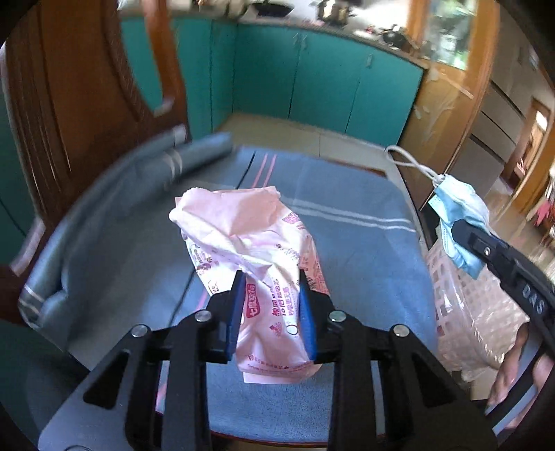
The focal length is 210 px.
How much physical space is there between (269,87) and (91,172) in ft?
4.63

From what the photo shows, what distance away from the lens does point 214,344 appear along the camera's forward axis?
0.07 m

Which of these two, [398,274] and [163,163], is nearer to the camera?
[398,274]

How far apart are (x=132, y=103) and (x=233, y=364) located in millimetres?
314

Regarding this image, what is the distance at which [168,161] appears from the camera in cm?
24.7

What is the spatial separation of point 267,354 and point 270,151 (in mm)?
319

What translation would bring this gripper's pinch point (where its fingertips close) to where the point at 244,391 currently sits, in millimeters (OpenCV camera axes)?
(-19, 100, 0)

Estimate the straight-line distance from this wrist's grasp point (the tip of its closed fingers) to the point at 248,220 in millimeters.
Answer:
38

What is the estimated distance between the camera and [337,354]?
63mm

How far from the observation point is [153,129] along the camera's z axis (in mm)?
253

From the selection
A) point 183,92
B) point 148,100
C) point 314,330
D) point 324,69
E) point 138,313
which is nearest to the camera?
point 314,330

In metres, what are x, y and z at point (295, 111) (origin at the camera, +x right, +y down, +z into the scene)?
(0.189, -0.794, 1.362)

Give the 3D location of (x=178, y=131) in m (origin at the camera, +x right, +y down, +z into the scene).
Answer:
(-0.135, -0.137, 0.278)

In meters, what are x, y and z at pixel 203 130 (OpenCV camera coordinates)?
(-0.372, -0.530, 1.106)

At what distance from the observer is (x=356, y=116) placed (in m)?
1.28

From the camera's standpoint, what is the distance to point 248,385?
13.5 cm

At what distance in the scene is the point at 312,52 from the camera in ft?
3.31

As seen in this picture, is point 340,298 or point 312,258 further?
point 340,298

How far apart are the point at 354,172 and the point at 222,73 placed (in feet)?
3.87

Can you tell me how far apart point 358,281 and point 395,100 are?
148.9 cm

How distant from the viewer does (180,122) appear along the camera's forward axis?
315 mm

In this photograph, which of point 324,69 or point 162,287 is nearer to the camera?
point 162,287

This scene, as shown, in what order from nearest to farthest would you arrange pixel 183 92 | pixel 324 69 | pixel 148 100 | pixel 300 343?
pixel 300 343
pixel 183 92
pixel 148 100
pixel 324 69

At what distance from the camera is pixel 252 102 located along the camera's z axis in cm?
136.0

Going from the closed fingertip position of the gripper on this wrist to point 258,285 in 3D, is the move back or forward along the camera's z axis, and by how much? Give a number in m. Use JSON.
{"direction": "back", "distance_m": 0.021}

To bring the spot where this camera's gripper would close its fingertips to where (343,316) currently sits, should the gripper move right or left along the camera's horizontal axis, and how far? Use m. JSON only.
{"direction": "right", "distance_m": 0.030}

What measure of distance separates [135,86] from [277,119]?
1389 millimetres
